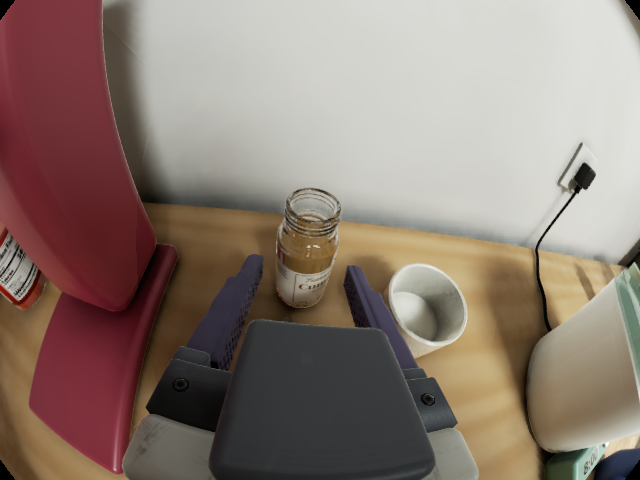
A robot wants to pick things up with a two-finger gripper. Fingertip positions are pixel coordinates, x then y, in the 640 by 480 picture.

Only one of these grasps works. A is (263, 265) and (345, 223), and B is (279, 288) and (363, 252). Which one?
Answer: A

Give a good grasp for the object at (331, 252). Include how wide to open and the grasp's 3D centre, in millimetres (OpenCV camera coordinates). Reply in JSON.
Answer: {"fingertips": [[261, 234], [354, 250]], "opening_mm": 65, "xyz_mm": [-8, 2, 157]}

